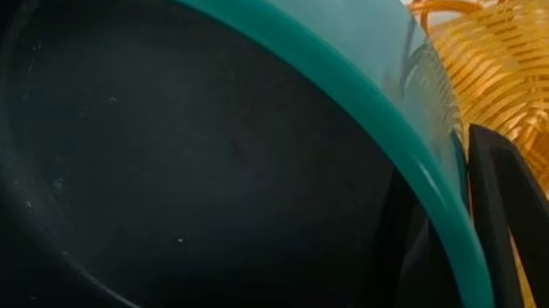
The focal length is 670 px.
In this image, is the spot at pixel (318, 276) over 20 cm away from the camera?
No.
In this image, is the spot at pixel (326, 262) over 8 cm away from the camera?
Yes.
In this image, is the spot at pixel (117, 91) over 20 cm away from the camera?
No.
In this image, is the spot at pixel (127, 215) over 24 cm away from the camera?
No.
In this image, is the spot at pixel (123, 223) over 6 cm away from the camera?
Yes.
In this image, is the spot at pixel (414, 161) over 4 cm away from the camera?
Yes.
